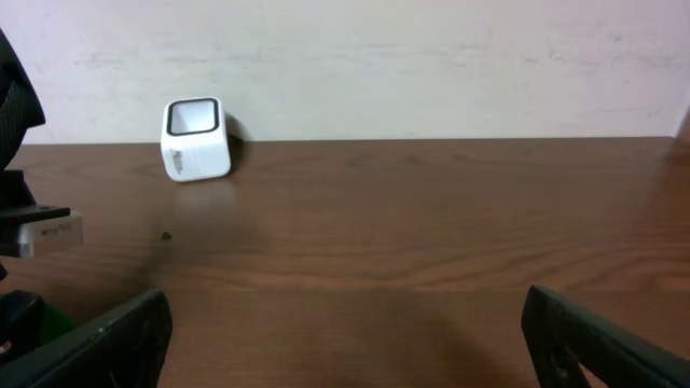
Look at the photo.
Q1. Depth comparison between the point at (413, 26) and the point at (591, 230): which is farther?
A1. The point at (413, 26) lies farther out.

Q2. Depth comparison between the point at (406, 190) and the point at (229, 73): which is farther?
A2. The point at (229, 73) lies farther out.

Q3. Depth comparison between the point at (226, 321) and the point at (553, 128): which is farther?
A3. The point at (553, 128) lies farther out.

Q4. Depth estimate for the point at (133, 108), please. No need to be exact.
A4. The camera is 24 inches from the point at (133, 108).

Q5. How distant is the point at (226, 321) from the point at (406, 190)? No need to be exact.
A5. Estimated: 11 inches.

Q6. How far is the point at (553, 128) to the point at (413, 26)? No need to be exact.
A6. Approximately 12 inches.

